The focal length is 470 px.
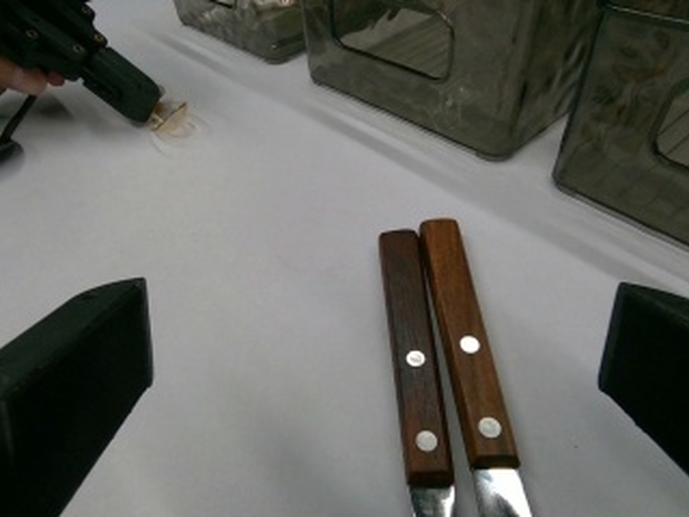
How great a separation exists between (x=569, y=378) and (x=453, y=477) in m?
0.052

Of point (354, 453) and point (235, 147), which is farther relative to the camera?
point (235, 147)

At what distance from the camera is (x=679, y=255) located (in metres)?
0.179

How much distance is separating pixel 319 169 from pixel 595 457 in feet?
0.551

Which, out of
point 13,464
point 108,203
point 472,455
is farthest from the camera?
point 108,203

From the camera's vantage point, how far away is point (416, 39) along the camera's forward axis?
314 mm

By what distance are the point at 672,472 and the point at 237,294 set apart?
150 millimetres

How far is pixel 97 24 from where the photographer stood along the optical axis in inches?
16.87

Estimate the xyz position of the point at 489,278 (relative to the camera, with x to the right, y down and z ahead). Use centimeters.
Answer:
(5.5, 0.8, 18.0)

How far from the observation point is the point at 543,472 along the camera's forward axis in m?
0.131

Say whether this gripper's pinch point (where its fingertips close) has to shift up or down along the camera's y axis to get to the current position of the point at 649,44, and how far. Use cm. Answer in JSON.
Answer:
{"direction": "up", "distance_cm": 7.6}

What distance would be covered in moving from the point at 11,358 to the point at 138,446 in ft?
0.318

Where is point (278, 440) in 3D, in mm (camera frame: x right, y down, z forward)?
(-20, 56, 143)

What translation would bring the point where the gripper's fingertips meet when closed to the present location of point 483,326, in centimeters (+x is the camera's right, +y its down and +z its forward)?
(4.0, 1.5, 4.1)

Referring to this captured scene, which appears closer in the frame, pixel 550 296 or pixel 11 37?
pixel 550 296

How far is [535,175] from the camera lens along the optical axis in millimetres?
219

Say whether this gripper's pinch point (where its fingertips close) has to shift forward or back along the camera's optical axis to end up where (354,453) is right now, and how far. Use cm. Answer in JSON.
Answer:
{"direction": "forward", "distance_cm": 2.6}

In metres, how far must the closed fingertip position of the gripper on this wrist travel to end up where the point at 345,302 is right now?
0.067

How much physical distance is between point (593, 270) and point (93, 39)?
28.5 cm

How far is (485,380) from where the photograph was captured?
14.1 cm

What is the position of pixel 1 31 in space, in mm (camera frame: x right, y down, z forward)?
(-185, -122, 243)

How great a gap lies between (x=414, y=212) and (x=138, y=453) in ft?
0.465

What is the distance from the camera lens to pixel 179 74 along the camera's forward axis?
33.3cm

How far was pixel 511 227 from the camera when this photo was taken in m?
0.198

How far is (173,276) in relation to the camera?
0.640ft

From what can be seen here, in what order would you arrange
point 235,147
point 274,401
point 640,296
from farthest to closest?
point 235,147 > point 274,401 > point 640,296

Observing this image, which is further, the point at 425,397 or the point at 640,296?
the point at 425,397
